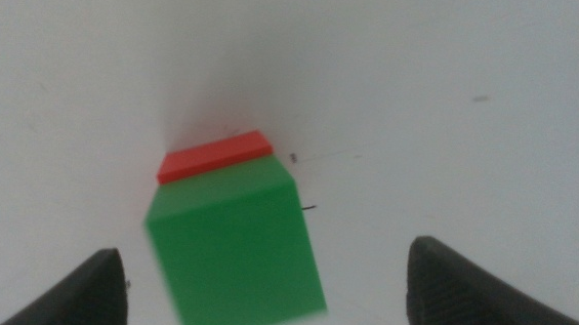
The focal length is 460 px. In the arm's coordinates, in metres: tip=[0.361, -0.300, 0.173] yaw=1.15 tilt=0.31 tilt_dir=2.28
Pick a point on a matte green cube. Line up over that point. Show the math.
Matte green cube: pixel (226, 224)
Spot straight below the gripper: (259, 243)
Gap right in the image: about -0.010 m
Gap up in the image: about 0.007 m
Image right, in the arm's axes = (cos(yaw), sin(yaw)) = (cos(1.15), sin(1.15)) = (0.408, 0.913)
Image up, in the arm's axes = (-sin(yaw), cos(yaw)) = (-0.913, 0.408)
Move = gap right * image right + gap up * image up = -0.010 * (0.408, 0.913) + 0.007 * (-0.913, 0.408) = (-0.010, -0.006) m
Target = tip + move = (0.361, -0.300) + (-0.010, -0.006) = (0.351, -0.306) m
Length of the move = sqrt((-0.010)^2 + (-0.006)^2) = 0.012 m
Lined up before moving (within 0.02 m)? 0.012 < 0.02, so yes
